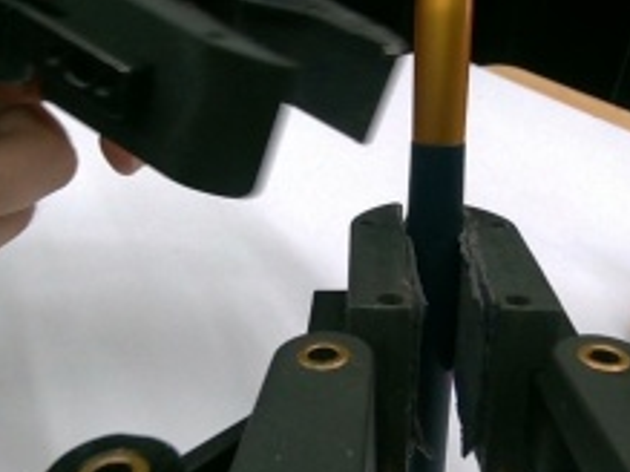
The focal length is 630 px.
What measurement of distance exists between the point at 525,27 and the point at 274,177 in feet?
4.173

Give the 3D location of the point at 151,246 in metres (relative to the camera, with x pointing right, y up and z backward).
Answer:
(-0.078, -0.005, -0.311)

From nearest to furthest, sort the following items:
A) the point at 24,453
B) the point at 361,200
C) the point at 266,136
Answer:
the point at 266,136 → the point at 24,453 → the point at 361,200

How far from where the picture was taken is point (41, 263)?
0.296 meters

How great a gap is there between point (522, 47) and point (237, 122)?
1530 millimetres

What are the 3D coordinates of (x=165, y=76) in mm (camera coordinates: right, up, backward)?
(-21, 23, -92)

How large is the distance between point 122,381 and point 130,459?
0.186 meters

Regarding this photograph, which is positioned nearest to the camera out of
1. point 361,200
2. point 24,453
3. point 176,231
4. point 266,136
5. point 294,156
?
point 266,136

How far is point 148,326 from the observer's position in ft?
0.850

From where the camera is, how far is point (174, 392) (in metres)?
0.228

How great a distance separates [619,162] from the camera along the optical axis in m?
0.417

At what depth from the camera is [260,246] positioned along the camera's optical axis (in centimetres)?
31.3

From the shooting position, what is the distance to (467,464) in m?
0.200

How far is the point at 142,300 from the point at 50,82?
0.180m

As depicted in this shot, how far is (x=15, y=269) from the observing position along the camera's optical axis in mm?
291

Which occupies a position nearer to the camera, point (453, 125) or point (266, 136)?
point (453, 125)

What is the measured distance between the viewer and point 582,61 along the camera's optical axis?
1.417 meters

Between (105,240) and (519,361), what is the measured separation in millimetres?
273

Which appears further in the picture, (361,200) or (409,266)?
(361,200)

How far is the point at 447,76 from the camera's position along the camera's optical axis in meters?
0.074

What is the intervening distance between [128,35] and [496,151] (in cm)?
36.8

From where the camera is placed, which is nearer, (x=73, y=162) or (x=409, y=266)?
(x=409, y=266)

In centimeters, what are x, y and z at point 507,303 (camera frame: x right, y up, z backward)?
(2.2, -0.8, -6.9)
